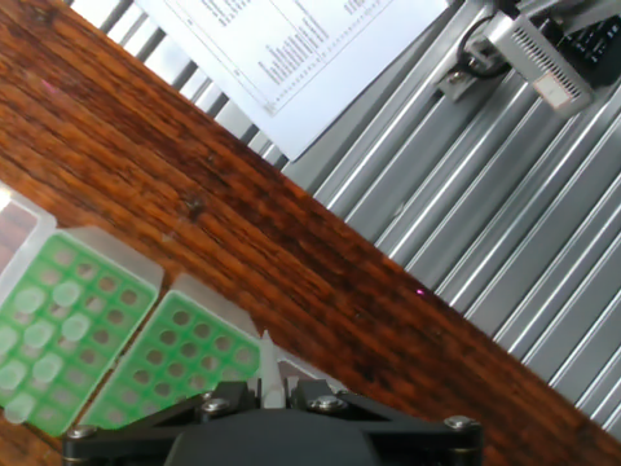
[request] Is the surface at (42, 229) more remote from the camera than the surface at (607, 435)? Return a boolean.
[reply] False
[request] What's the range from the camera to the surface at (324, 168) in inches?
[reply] Looks like 22.3 inches.
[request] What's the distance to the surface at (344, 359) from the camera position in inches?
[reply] I'd say 22.9 inches.
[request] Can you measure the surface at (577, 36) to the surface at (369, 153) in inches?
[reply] I'd say 9.2 inches.
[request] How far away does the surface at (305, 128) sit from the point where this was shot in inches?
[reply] It's about 21.9 inches away.
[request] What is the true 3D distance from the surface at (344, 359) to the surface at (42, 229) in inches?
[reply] The distance is about 12.1 inches.
